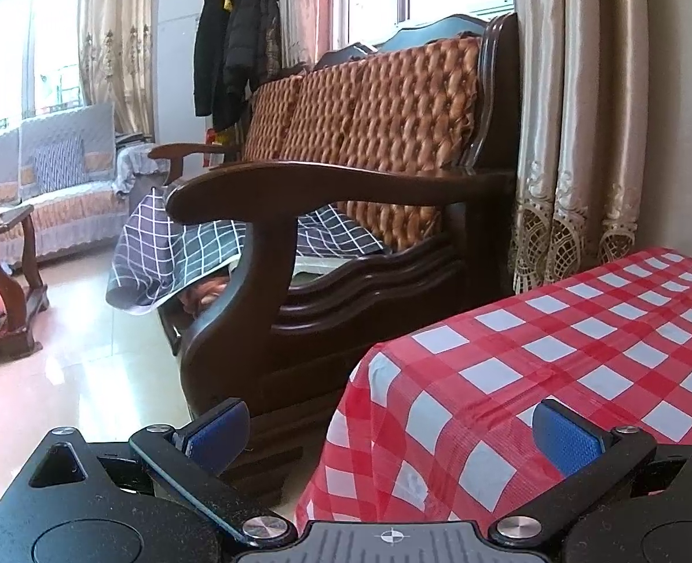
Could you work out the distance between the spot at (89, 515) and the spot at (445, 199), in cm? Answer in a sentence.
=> The 3D distance between the spot at (89, 515) and the spot at (445, 199) comes to 65.7 centimetres.
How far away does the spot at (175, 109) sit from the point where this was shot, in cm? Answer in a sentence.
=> The depth at the spot at (175, 109) is 246.0 centimetres.
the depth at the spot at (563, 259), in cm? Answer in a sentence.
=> Measured from the camera, the spot at (563, 259) is 60.0 centimetres away.
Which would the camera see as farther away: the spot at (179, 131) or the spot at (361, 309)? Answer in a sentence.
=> Measured from the camera, the farther of the spot at (179, 131) and the spot at (361, 309) is the spot at (179, 131).
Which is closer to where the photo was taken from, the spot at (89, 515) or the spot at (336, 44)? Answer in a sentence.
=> Of the spot at (336, 44) and the spot at (89, 515), the one nearer the lens is the spot at (89, 515).
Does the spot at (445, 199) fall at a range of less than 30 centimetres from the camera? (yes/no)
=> No
